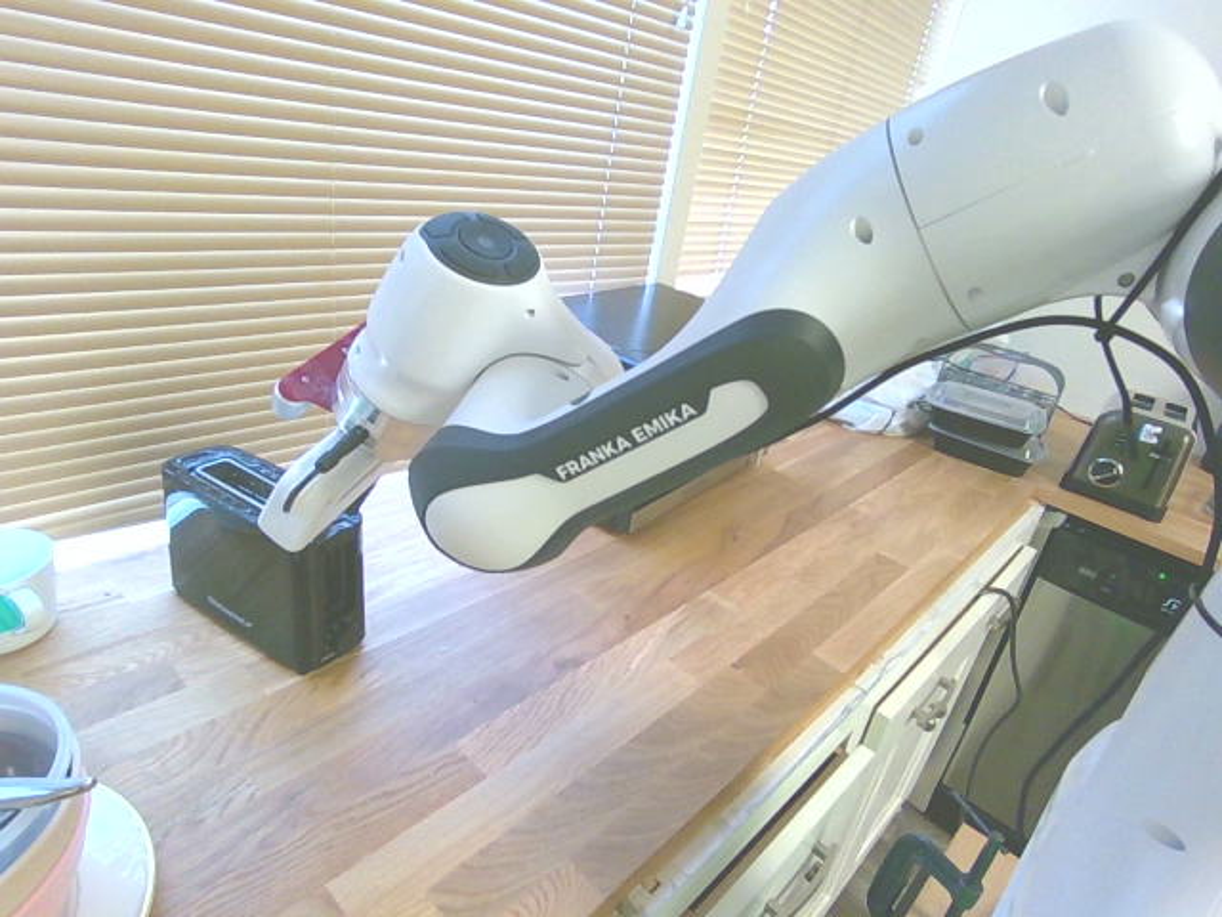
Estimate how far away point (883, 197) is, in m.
0.325
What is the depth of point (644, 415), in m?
0.362
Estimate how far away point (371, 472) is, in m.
0.572
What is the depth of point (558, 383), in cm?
46.2
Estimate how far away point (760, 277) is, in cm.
34.6
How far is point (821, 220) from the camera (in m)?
0.338
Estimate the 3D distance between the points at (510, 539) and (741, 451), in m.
0.135
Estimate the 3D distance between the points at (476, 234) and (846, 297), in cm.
22.2
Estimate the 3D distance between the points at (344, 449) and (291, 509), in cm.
5.2
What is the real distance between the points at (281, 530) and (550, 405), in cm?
22.2
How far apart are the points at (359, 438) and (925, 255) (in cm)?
37.0
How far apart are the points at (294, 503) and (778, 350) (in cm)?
33.5
